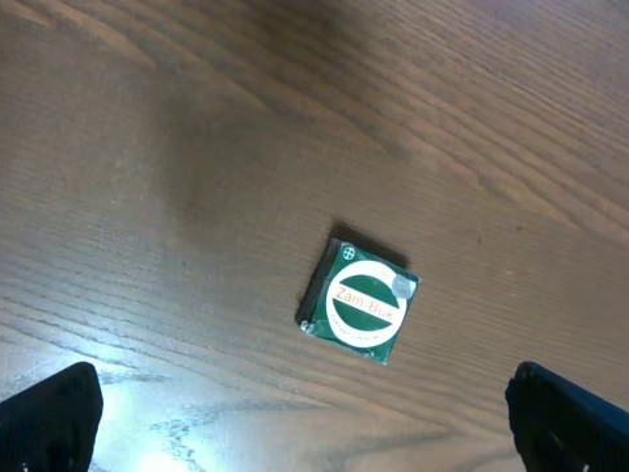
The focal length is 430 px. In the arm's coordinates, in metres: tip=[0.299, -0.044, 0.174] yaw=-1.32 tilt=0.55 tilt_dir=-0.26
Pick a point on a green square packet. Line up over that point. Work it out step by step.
Green square packet: pixel (363, 289)
Spot straight below the gripper: (215, 295)
Gap right in the image: about 0.089 m
Gap up in the image: about 0.005 m
Image right, in the arm's axes = (cos(yaw), sin(yaw)) = (cos(-1.32), sin(-1.32)) = (0.248, -0.969)
Image up, in the arm's axes = (-sin(yaw), cos(yaw)) = (0.969, 0.248)
Move = gap right * image right + gap up * image up = 0.089 * (0.248, -0.969) + 0.005 * (0.969, 0.248) = (0.027, -0.085) m
New position = tip + move = (0.299, -0.044) + (0.027, -0.085) = (0.326, -0.129) m
Length of the move = sqrt(0.027^2 + (-0.085)^2) = 0.089 m
Lined up already (within 0.02 m)? 0.089 >= 0.02, so no
